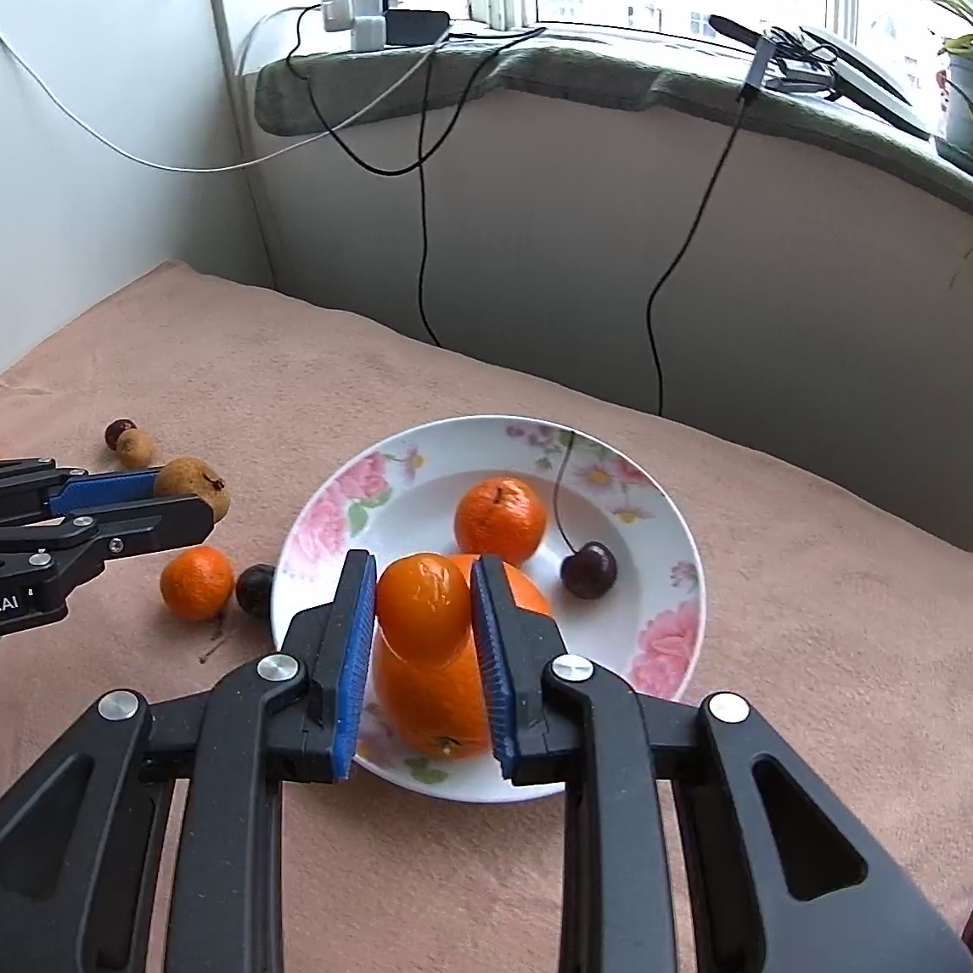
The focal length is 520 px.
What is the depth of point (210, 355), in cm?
38.5
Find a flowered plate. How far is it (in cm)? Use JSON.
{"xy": [391, 503], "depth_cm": 25.0}
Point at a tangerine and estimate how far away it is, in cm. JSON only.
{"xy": [499, 518], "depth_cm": 21.5}
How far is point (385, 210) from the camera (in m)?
0.477
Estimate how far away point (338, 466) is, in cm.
29.3
